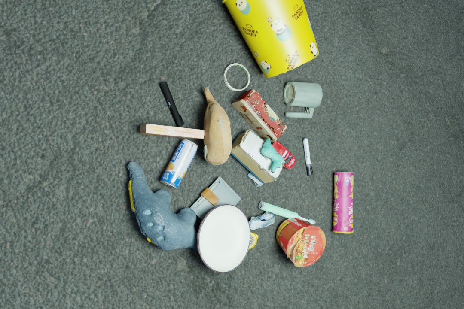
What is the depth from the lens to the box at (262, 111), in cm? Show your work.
Edge pixels: (241, 94), (279, 137)
Physical size across the line of sight ≈ 17.6 cm
Size in pixels = sqrt((279 - 241)^2 + (137 - 94)^2) = 57 px
Focal length ≈ 390 px
Depth = focal length * physical size / size in pixels = 390 * 17.6 / 57 = 120.4 cm
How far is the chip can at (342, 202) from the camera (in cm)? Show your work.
Edge pixels: (343, 171), (342, 233)
Physical size across the line of sight ≈ 21.6 cm
Size in pixels = sqrt((343 - 342)^2 + (233 - 171)^2) = 62 px
Depth = focal length * physical size / size in pixels = 390 * 21.6 / 62 = 135.9 cm
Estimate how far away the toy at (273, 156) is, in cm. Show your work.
Edge pixels: (264, 142), (280, 167)
Physical size across the line of sight ≈ 9.3 cm
Size in pixels = sqrt((280 - 264)^2 + (167 - 142)^2) = 30 px
Depth = focal length * physical size / size in pixels = 390 * 9.3 / 30 = 120.9 cm
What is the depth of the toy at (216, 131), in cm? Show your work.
Edge pixels: (208, 88), (208, 162)
Physical size across the line of sight ≈ 21.1 cm
Size in pixels = 162 - 88 = 74 px
Depth = focal length * physical size / size in pixels = 390 * 21.1 / 74 = 111.2 cm
